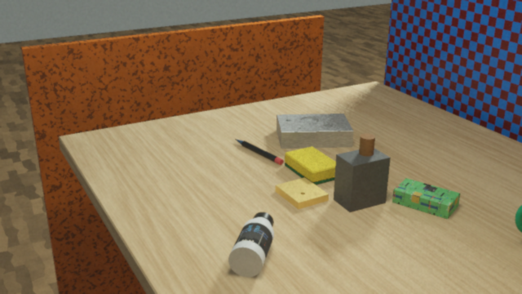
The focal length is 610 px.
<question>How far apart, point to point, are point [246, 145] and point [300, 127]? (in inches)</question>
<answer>4.2</answer>
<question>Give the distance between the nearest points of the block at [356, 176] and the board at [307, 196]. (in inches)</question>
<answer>0.3</answer>
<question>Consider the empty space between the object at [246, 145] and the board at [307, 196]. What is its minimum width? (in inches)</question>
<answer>3.1</answer>
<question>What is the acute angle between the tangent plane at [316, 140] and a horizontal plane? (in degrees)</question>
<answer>90</answer>
